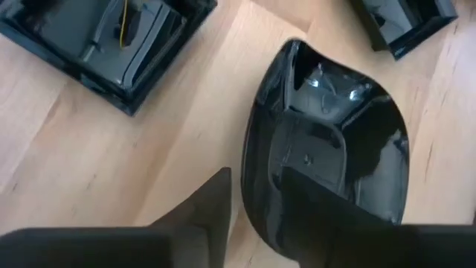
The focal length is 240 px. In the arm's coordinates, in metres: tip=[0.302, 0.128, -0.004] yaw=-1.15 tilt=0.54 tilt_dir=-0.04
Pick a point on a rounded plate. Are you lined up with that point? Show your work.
Rounded plate: pixel (327, 150)
Spot straight below the gripper: (259, 177)
Error right in the picture ≈ 0.025 m
Error up in the picture ≈ 0.012 m
Picture right, in the arm's axes = (cos(yaw), sin(yaw)) = (cos(-1.15), sin(-1.15)) = (0.408, -0.913)
Picture up, in the arm's axes = (-sin(yaw), cos(yaw)) = (0.913, 0.408)
Move = error right × picture right + error up × picture up = 0.025 × (0.408, -0.913) + 0.012 × (0.913, 0.408) = (0.021, -0.018) m
Target = tip + move = (0.302, 0.128) + (0.021, -0.018) = (0.323, 0.110) m
Distance to move = √(0.021² + (-0.018)²) = 0.028 m
Lined up (within 0.02 m)? 0.028 ≥ 0.02, so no
